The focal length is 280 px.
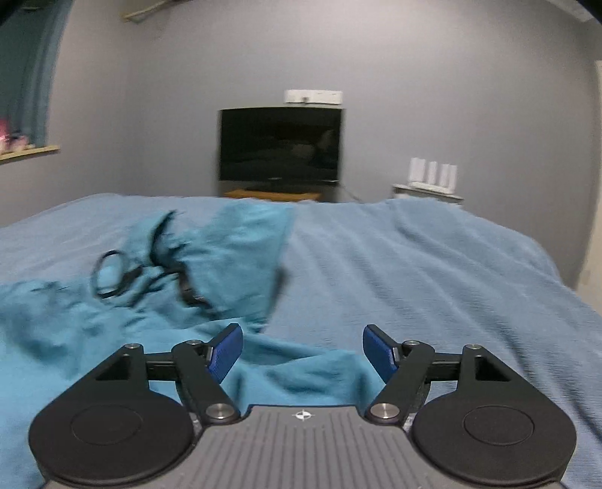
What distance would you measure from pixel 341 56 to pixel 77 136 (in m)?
2.047

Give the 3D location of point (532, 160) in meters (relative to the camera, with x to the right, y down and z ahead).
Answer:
(1.691, -0.717, 1.445)

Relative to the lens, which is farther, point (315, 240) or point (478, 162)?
point (478, 162)

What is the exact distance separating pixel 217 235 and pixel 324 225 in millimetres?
358

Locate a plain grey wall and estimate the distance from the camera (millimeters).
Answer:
(414,75), 1479 millimeters

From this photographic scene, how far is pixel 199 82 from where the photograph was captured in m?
1.777

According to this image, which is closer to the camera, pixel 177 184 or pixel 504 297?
pixel 504 297

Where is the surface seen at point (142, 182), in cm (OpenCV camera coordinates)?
(-138.9, -67.2, 214.8)

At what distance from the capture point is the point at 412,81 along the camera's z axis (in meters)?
1.501

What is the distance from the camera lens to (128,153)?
2.076 meters

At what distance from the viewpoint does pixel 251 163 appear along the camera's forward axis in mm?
1722

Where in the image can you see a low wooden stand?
[273,195]

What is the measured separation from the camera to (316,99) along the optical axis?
1687mm

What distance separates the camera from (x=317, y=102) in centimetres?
169.1

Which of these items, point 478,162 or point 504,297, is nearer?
point 504,297

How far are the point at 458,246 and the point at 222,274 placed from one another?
49.8 cm

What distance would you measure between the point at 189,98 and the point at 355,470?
238.1cm

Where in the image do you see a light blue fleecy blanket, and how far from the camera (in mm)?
[433, 271], 511 mm

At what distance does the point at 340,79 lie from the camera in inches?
63.13

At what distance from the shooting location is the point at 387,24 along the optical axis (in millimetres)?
1370
